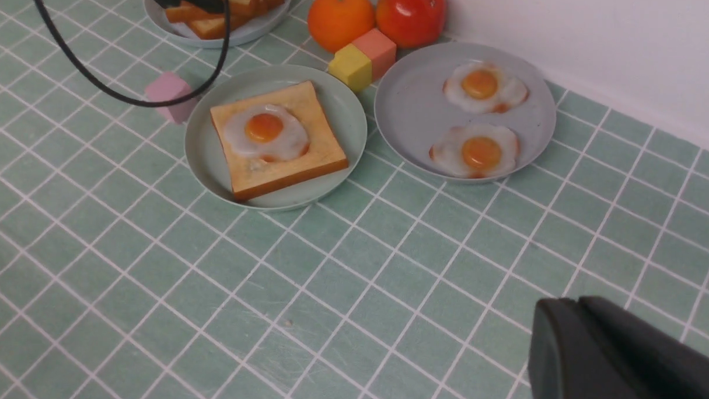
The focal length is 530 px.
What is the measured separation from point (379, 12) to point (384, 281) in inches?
12.01

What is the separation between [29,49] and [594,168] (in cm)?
68.0

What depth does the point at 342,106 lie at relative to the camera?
0.578 m

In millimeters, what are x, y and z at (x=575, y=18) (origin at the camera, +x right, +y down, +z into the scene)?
(216, -177, 523)

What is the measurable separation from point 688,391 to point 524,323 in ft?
1.273

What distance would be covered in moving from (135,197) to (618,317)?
521mm

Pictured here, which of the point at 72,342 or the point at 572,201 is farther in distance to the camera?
the point at 572,201

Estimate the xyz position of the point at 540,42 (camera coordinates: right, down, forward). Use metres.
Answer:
(0.199, -0.167, 0.569)

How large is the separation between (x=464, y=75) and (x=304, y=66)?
177 millimetres

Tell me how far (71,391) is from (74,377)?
0.039 feet

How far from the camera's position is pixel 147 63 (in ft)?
2.121

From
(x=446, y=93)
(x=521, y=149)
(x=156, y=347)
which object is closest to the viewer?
(x=156, y=347)

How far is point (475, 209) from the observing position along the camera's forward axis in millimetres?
510

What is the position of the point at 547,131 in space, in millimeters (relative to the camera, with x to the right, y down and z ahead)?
(196, -69, 540)

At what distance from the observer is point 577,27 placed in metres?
0.530

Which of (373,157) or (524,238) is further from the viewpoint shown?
(373,157)

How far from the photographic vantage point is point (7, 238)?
0.524m

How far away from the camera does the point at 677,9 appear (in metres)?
0.457

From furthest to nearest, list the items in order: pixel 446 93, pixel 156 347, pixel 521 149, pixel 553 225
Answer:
pixel 446 93 > pixel 521 149 > pixel 553 225 > pixel 156 347

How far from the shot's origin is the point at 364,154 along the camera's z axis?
1.819 ft

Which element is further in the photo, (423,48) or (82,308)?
(423,48)

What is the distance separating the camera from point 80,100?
24.39 inches

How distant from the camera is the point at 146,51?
659 millimetres
